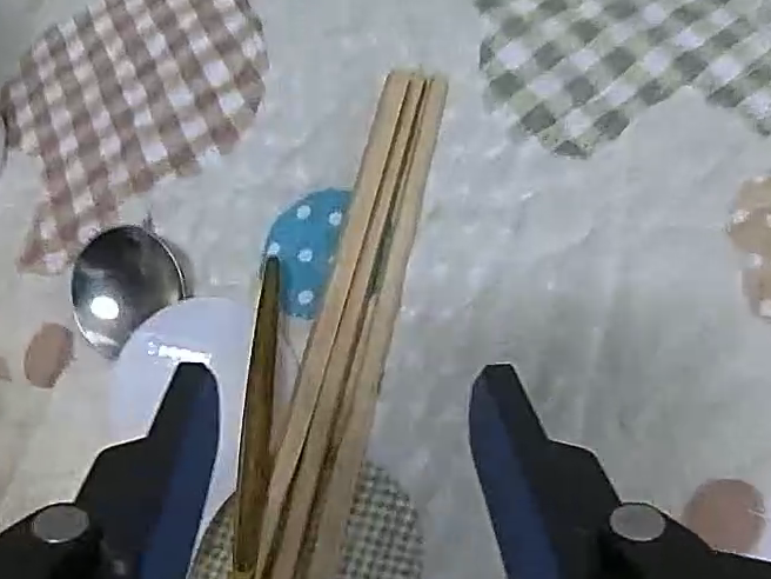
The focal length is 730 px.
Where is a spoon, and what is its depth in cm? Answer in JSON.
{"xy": [129, 272], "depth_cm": 20.8}
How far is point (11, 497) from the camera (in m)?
0.201
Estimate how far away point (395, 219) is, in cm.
20.9
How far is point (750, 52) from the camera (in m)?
0.202
